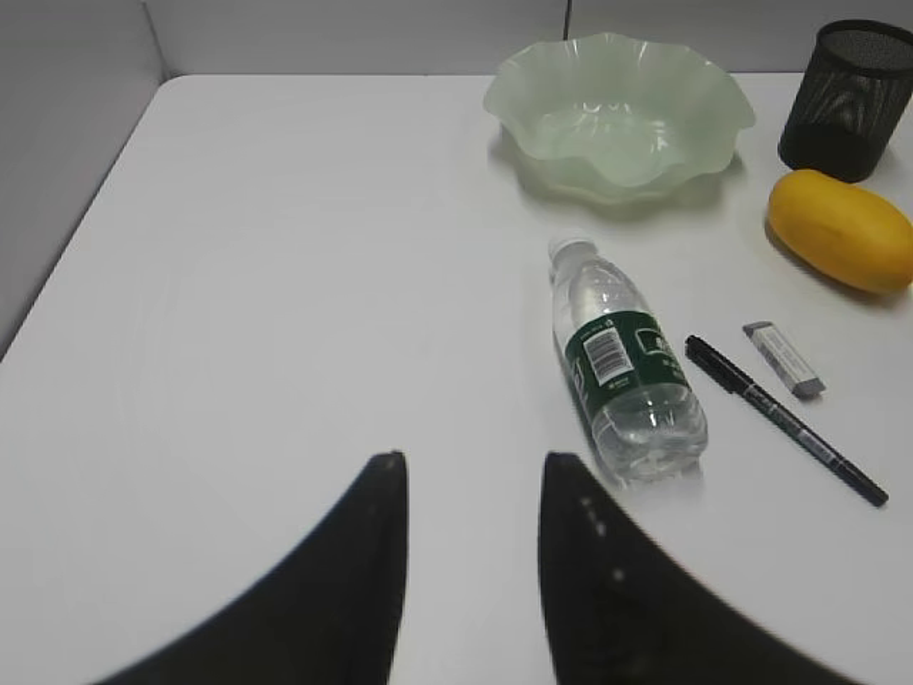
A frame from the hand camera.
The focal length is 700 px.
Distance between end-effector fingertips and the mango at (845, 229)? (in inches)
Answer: 17.1 in
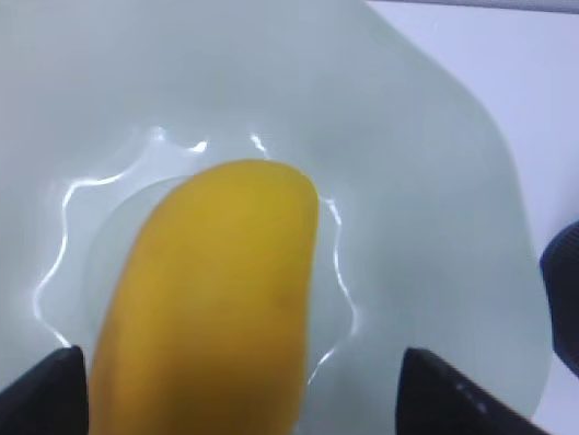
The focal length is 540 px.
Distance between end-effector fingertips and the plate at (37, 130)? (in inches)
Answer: 4.9 in
